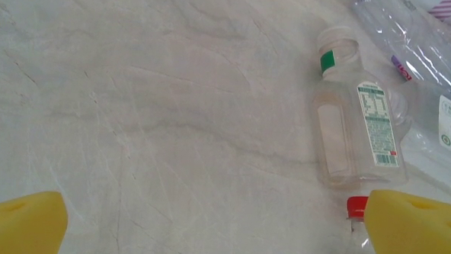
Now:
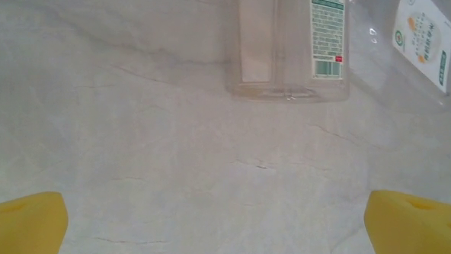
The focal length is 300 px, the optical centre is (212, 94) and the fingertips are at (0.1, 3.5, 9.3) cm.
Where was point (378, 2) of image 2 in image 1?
[420, 116]
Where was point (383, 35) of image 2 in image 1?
[430, 138]
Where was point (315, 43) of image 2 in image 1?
[373, 143]
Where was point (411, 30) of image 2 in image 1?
out of view
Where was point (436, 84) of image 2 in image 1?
out of view
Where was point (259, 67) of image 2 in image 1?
[338, 161]
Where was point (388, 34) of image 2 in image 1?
[434, 137]
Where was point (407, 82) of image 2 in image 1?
out of view
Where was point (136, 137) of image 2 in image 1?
[263, 209]
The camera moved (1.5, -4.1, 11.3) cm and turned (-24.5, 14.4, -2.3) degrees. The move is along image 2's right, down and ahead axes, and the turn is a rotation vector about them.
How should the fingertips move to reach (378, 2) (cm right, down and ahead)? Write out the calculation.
Match in image 1: (420, 116)
Lens distortion: small
Without the rotation = (420, 116) rotated by (24.5, -14.4, 2.3) degrees = (332, -5)
Disparity in x = 332 - 378 = -46 px
Pixels from centre = 332 - 212 = 120 px
Depth = (focal length * move right - pixels from centre * move ahead) / disparity = (300 * 1.5 - 120 * 11.3) / (-46) = (450 - 1356) / (-46) = -906 / (-46) = 19.7 cm
Right of the camera = (x - centre x) * depth / focal length = (378 - 212) * 19.7 / 300 = 10.9 cm
Down from the camera = (y - centre y) * depth / focal length = (2 - 94) * 19.7 / 300 = -6.0 cm
From the fingertips = (right, down, depth) - fingertips = (10.9, -6.0, 19.7) - (0.1, 3.5, 9.3) = (10.8, -9.5, 10.4) cm
Between the fingers? no
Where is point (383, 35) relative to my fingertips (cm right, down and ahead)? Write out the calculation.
Match in image 1: (430, 138)
Lens distortion: small
Without the rotation = (430, 138) rotated by (24.5, -14.4, 2.3) degrees = (335, 16)
Disparity in x = 335 - 383 = -48 px
Pixels from centre = 335 - 212 = 123 px
Depth = (focal length * move right - pixels from centre * move ahead) / disparity = (300 * 1.5 - 123 * 11.3) / (-48) = (450 - 1389.9) / (-48) = -939.9 / (-48) = 19.6 cm
Right of the camera = (x - centre x) * depth / focal length = (383 - 212) * 19.6 / 300 = 11.2 cm
Down from the camera = (y - centre y) * depth / focal length = (35 - 94) * 19.6 / 300 = -3.9 cm
From the fingertips = (right, down, depth) - fingertips = (11.2, -3.9, 19.6) - (0.1, 3.5, 9.3) = (11.1, -7.4, 10.3) cm
Between the fingers? no
